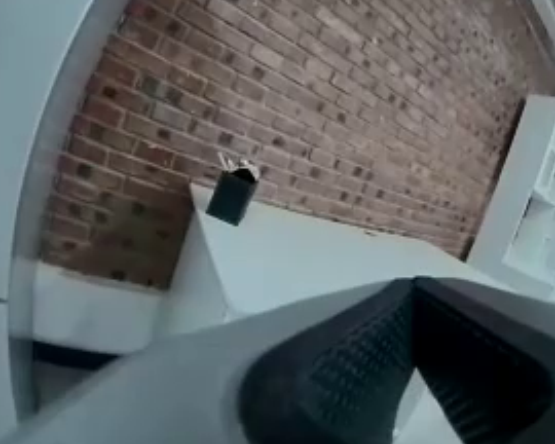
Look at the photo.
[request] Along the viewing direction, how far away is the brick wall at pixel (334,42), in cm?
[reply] 99.4 cm
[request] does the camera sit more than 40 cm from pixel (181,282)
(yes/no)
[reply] Yes
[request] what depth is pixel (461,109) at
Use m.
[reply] 1.370 m
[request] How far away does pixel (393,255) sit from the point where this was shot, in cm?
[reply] 117.4 cm
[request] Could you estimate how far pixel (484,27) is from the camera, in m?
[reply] 1.186 m
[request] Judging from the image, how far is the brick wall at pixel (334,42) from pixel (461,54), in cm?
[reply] 78.5 cm
